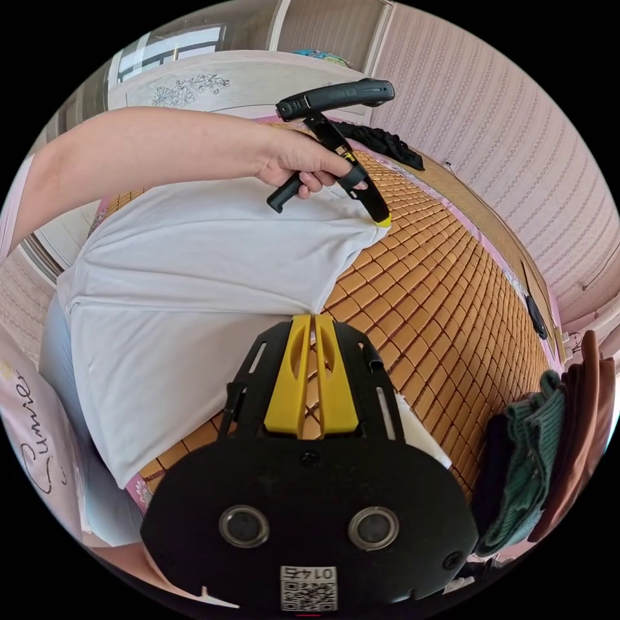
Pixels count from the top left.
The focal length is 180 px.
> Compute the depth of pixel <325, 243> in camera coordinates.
approximately 25.1 cm
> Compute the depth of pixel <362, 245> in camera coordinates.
approximately 26.0 cm
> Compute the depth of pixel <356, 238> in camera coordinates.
approximately 26.1 cm
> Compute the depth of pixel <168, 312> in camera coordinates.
approximately 18.4 cm
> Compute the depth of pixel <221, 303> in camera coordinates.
approximately 19.4 cm
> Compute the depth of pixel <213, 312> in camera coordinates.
approximately 19.3 cm
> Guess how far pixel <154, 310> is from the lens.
approximately 17.9 cm
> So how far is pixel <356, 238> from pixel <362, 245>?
approximately 1.4 cm
